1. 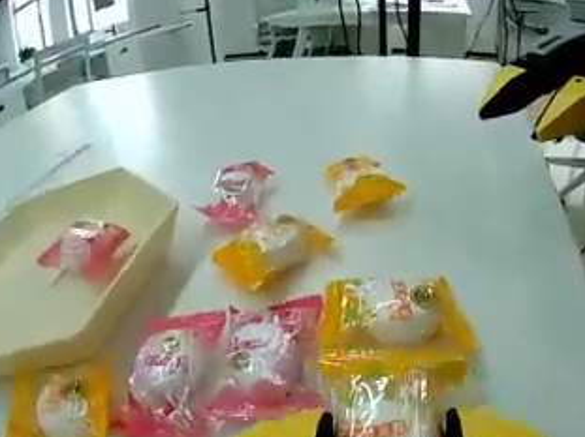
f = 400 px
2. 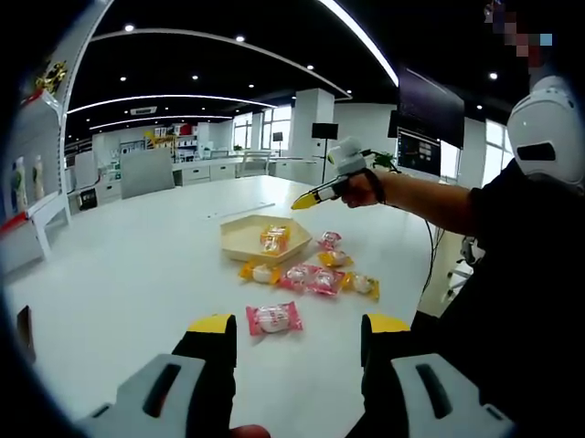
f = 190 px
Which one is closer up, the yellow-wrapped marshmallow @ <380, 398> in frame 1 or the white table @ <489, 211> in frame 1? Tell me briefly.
The yellow-wrapped marshmallow is closer to the camera.
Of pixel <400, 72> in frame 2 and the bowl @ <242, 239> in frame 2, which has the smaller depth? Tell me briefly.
The bowl @ <242, 239> in frame 2, I think.
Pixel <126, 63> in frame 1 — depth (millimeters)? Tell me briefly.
That's 2756mm.
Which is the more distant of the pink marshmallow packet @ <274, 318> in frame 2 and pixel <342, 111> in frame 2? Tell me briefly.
I'd go with pixel <342, 111> in frame 2.
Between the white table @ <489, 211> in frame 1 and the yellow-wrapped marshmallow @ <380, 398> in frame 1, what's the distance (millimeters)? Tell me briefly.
I'd say 197mm.
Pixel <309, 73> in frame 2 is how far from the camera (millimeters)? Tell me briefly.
I'd estimate 3013mm.
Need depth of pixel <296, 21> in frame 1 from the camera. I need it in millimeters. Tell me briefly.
About 2083mm from the camera.
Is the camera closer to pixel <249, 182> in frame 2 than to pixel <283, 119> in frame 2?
yes
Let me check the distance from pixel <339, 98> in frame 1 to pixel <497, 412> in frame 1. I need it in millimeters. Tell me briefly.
Close to 441mm.
